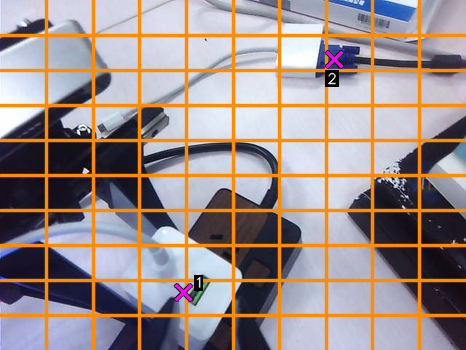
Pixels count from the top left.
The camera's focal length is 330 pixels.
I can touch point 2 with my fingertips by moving 95 millimetres to the right, 10 millimetres up and 264 millimetres forward.
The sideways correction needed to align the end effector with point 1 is 17 millimetres to the left.
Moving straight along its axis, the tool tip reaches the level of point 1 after 41 millimetres.
